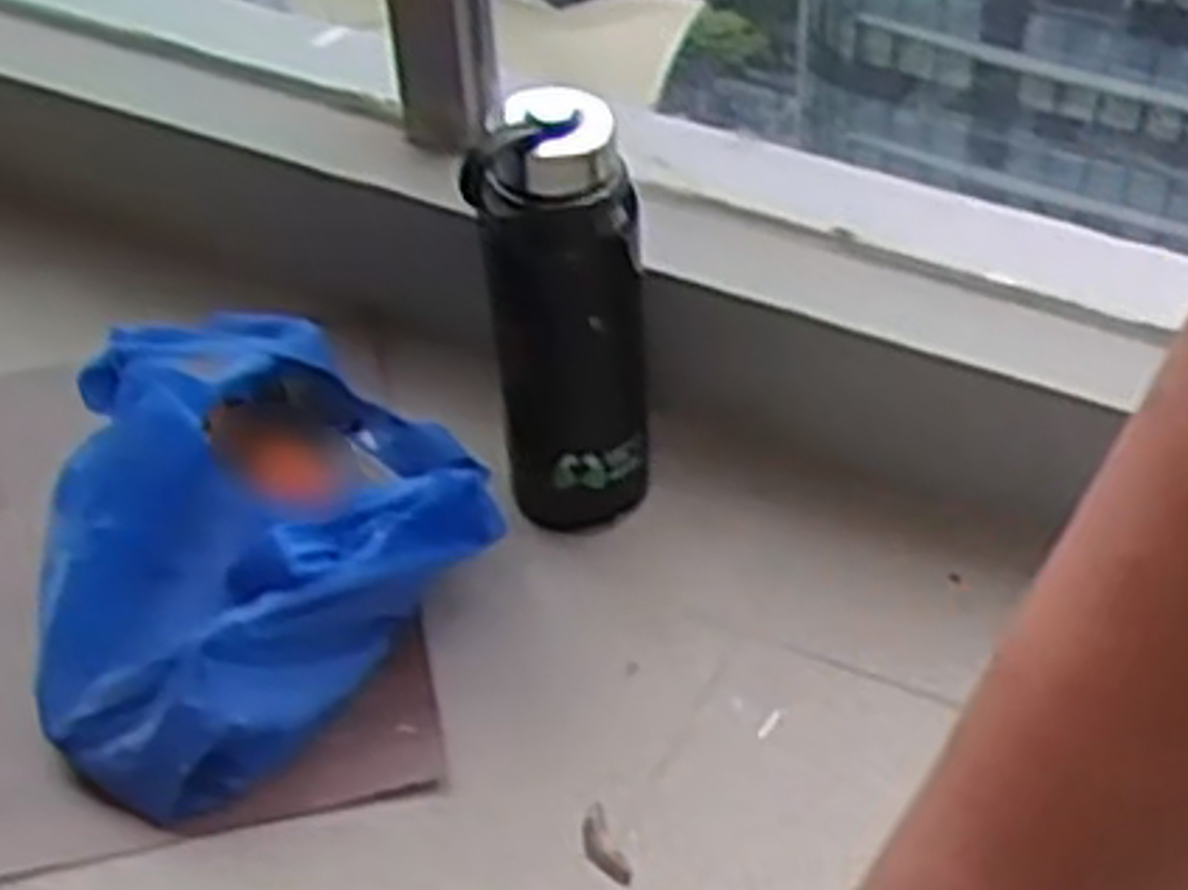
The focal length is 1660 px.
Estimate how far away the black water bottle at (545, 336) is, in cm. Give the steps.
Edge pixels: (531, 86), (604, 524)
True span ~ 26.0 cm
Span in pixels = sqrt((604 - 531)**2 + (524 - 86)**2) = 444 px
Depth = focal length * true span / span in pixels = 1660 * 26.0 / 444 = 97.2 cm
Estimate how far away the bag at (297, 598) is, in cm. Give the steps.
Edge pixels: (441, 425), (101, 791)
True span ~ 28.7 cm
Span in pixels = sqrt((441 - 101)**2 + (791 - 425)**2) = 500 px
Depth = focal length * true span / span in pixels = 1660 * 28.7 / 500 = 95.3 cm
